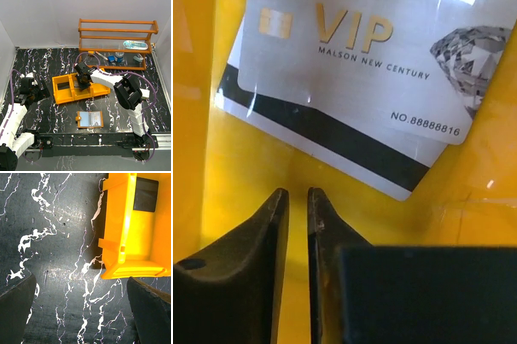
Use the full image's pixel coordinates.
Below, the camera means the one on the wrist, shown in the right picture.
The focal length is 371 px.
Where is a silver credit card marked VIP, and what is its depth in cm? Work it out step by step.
Pixel: (379, 46)
Edges: (246, 14), (495, 70)
Span in pixels = √((495 − 246)² + (70 − 14)²) = 255 px
Actual span ≈ 8.3 cm
Distance = focal length × actual span ÷ span in pixels = 371 × 8.3 ÷ 255 = 12.1 cm
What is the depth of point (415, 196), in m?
0.137
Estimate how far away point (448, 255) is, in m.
0.034
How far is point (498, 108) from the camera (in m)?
0.112
